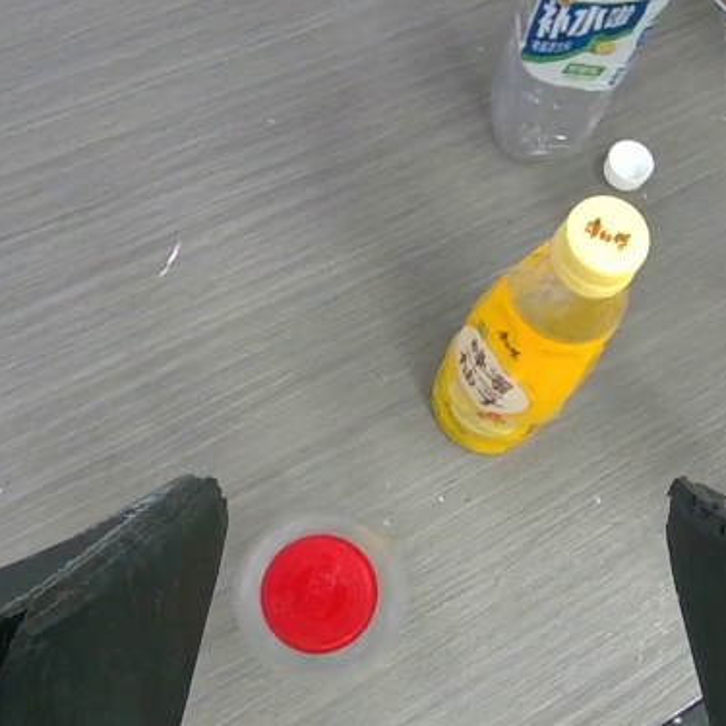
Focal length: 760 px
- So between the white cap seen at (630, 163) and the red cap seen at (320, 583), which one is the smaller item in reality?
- the white cap
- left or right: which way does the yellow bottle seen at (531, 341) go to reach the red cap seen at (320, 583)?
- left
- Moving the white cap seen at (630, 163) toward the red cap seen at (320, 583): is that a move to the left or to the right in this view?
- left
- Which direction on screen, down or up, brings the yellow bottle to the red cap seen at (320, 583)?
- down
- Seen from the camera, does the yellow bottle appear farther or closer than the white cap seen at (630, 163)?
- closer
